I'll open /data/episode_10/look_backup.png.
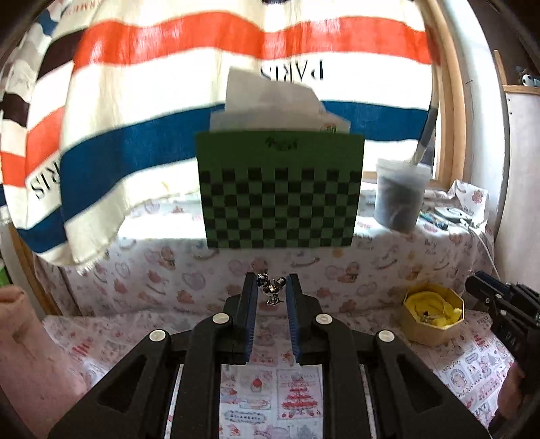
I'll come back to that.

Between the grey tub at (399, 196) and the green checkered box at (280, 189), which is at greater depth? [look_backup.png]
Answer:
The grey tub
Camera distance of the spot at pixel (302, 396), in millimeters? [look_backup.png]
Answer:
183 mm
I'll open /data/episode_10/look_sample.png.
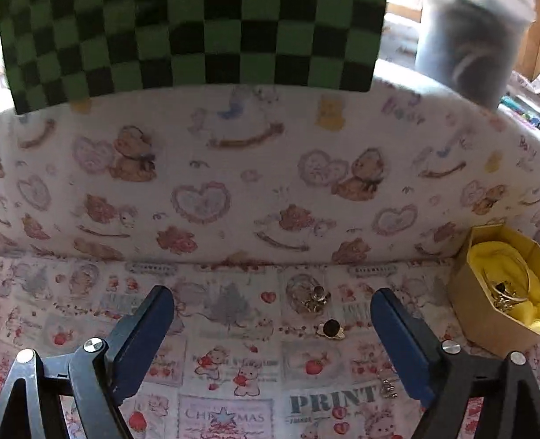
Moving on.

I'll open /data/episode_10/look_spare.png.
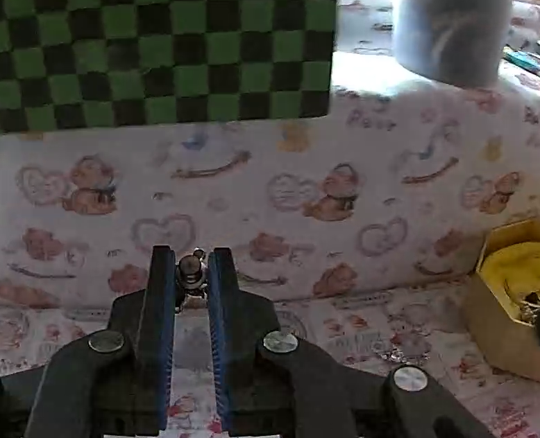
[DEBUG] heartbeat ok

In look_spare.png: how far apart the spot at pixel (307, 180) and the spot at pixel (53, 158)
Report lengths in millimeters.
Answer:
134 mm
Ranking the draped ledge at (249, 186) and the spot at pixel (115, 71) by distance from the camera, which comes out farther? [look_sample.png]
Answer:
The draped ledge at (249, 186)
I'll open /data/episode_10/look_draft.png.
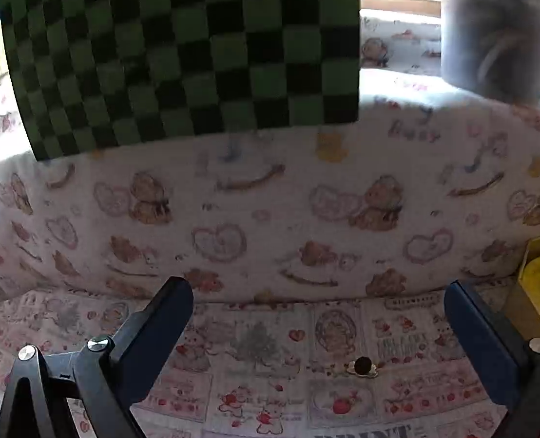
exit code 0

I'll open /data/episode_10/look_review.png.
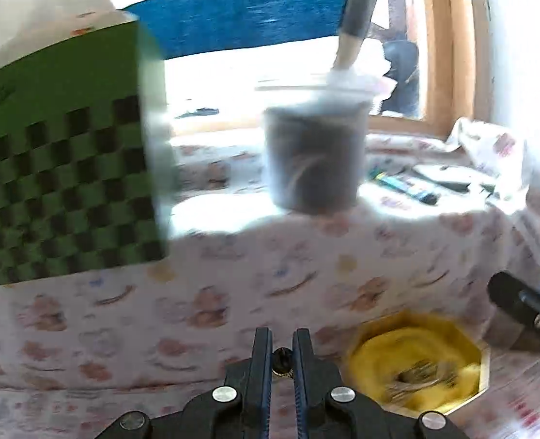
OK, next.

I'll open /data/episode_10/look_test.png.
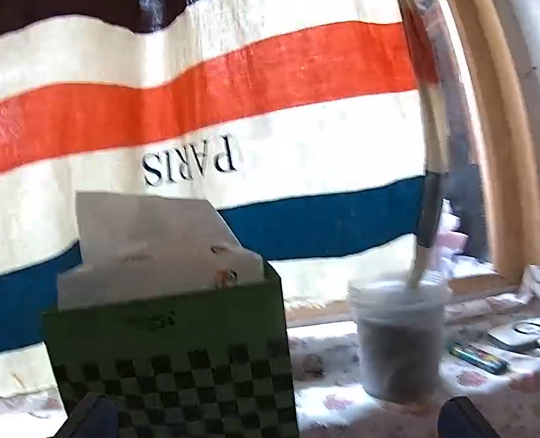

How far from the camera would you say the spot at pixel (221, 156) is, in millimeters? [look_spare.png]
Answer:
212 mm
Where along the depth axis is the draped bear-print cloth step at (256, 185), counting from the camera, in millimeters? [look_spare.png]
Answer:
227 mm
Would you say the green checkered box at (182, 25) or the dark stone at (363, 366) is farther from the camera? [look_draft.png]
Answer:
The dark stone
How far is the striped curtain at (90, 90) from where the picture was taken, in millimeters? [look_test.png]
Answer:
308 mm
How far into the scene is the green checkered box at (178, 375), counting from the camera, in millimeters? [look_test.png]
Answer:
236 mm
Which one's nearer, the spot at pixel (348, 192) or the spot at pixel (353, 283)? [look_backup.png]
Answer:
The spot at pixel (348, 192)
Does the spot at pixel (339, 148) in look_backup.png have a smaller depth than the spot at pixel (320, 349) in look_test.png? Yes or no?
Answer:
Yes
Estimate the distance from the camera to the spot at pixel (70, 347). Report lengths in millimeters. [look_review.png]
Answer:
193 mm
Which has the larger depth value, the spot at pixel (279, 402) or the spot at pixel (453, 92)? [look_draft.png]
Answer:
The spot at pixel (279, 402)
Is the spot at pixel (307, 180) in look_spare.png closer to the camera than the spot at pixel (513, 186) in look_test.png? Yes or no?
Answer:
Yes
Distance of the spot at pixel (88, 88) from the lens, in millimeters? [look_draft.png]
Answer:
106 mm
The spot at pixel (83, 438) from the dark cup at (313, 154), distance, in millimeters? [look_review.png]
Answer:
296 mm
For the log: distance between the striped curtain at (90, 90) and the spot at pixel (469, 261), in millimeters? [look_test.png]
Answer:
534 mm
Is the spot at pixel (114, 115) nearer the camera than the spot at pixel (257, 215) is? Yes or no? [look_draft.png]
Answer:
Yes
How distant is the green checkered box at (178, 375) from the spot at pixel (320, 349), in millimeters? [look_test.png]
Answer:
192 mm
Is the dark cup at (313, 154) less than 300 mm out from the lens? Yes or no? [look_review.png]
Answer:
Yes
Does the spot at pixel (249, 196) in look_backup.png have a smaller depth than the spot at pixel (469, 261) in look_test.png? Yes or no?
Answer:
Yes
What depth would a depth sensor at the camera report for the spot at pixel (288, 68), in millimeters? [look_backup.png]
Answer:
266 mm
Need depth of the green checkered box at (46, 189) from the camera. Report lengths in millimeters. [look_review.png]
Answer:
129 mm
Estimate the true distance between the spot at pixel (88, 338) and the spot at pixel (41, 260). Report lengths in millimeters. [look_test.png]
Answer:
85 mm
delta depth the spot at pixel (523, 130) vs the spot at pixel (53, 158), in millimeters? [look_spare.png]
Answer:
43 mm
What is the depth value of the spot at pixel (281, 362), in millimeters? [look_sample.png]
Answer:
152 mm
